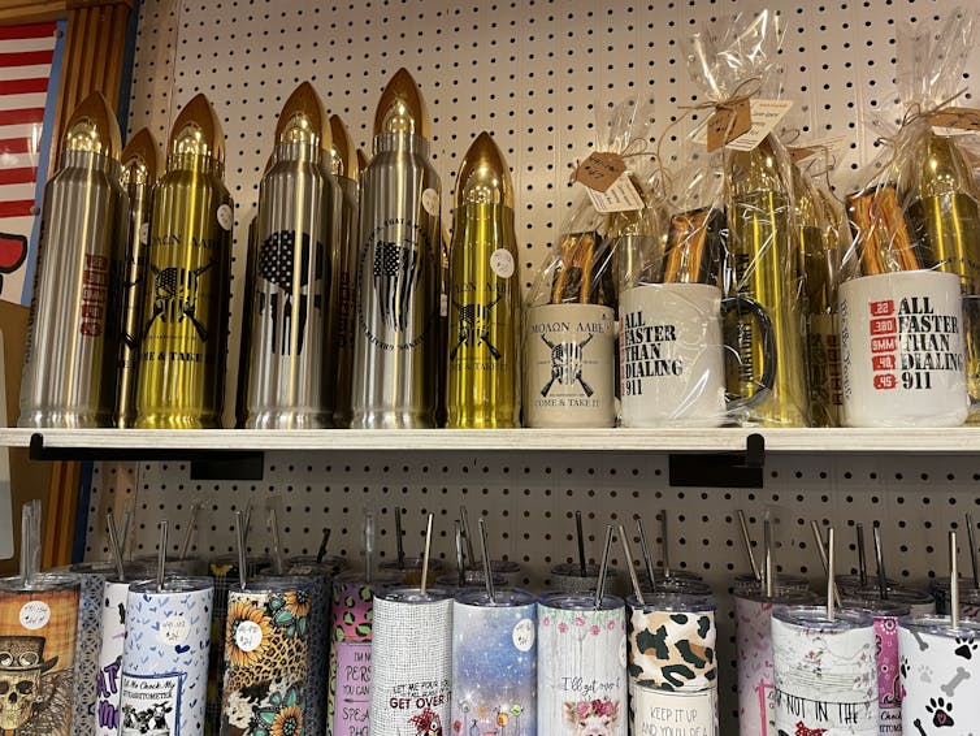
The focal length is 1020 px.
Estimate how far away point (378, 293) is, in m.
0.892
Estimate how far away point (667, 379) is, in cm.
79.4
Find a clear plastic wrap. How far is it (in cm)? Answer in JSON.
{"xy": [914, 252], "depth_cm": 78.2}
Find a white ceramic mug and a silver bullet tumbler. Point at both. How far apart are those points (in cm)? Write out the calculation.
White ceramic mug: pixel (903, 350), depth ≈ 74.9 cm
Silver bullet tumbler: pixel (398, 269), depth ≈ 89.2 cm
Difference in the image plane ≈ 39.2 cm
Depth difference = 89.2 - 74.9 = 14.3 cm
Straight-line distance = √(difference in the image plane² + depth difference²) = √(39.2² + 14.3²) = 41.7 cm
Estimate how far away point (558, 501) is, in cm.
106.5
